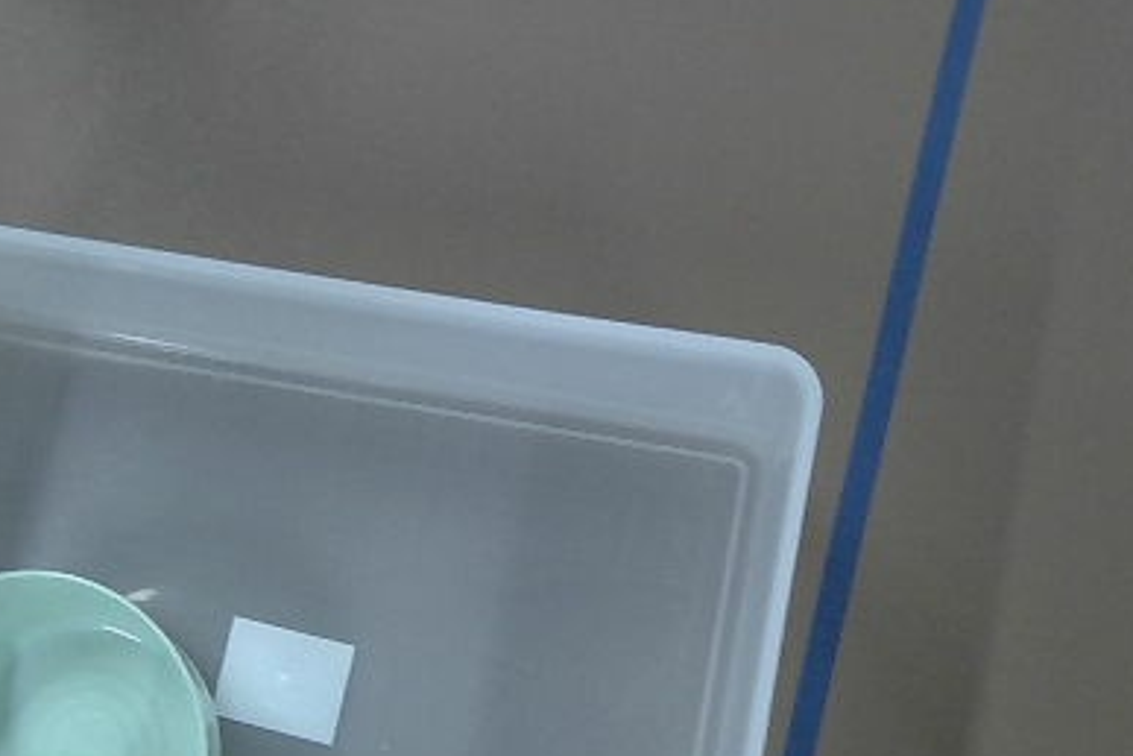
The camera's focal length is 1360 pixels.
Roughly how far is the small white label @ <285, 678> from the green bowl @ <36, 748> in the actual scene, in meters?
Roughly 0.093 meters.
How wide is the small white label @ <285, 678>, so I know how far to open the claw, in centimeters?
About 4.4 centimeters.
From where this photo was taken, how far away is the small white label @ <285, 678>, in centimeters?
The depth is 47.3 centimeters.
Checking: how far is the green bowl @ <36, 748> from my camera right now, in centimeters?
Maybe 48.0 centimeters.
